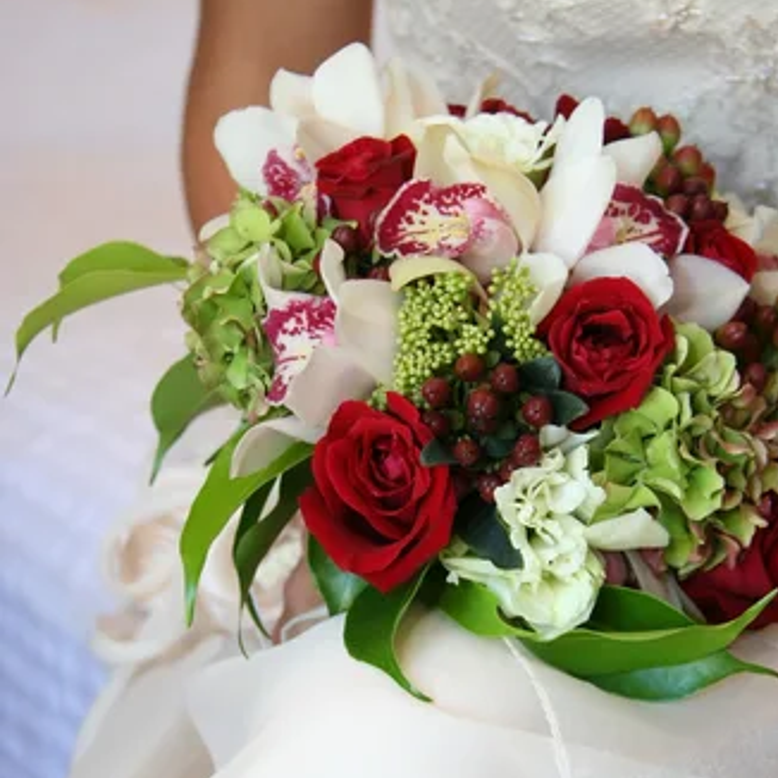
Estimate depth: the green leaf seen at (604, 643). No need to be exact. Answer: approximately 80 centimetres
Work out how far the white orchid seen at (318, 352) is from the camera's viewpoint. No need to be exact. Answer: approximately 81 centimetres
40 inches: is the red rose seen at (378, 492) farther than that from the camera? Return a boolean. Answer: false
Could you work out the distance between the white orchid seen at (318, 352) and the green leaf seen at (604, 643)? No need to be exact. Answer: approximately 14 centimetres
